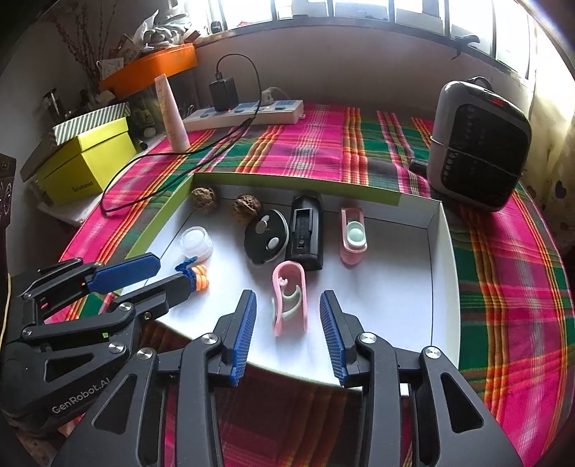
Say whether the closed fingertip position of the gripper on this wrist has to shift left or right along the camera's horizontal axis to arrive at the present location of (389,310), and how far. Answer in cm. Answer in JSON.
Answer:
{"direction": "right", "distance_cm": 7.1}

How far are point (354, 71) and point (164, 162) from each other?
1.467ft

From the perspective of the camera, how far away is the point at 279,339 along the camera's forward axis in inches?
5.33

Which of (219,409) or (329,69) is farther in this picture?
(329,69)

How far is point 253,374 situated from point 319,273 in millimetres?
87

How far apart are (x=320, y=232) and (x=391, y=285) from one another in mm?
67

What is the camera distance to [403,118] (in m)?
0.353

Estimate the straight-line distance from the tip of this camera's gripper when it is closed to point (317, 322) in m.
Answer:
0.029

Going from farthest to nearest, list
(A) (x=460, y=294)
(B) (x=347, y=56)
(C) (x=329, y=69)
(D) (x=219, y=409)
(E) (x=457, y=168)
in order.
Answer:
(C) (x=329, y=69) → (B) (x=347, y=56) → (E) (x=457, y=168) → (A) (x=460, y=294) → (D) (x=219, y=409)

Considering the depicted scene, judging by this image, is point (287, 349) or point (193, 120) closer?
point (287, 349)

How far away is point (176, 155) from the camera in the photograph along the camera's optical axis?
330 millimetres

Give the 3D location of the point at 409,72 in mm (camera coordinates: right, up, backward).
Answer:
(277, 379, -330)

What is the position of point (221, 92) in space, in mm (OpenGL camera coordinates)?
(-125, 287, -346)

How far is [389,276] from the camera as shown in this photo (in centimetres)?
15.3

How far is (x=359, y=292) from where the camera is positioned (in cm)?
14.9

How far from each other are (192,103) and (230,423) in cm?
68.7

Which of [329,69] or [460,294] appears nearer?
[460,294]

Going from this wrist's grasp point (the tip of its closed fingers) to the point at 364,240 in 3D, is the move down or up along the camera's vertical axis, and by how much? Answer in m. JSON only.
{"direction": "up", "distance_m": 0.037}

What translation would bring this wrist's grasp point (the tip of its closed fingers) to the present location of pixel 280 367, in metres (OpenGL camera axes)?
(-0.005, -0.044, 0.006)

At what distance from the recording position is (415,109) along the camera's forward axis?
389mm

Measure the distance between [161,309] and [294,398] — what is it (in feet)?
0.308

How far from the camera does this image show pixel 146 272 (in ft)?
0.436

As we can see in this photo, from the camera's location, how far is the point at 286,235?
0.519 ft

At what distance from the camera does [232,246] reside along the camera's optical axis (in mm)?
187

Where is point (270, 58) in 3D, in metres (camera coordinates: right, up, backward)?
(-0.037, 0.446, -0.401)

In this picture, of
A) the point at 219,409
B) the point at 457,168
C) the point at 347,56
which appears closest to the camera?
the point at 219,409

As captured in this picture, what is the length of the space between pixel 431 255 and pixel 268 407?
167 mm
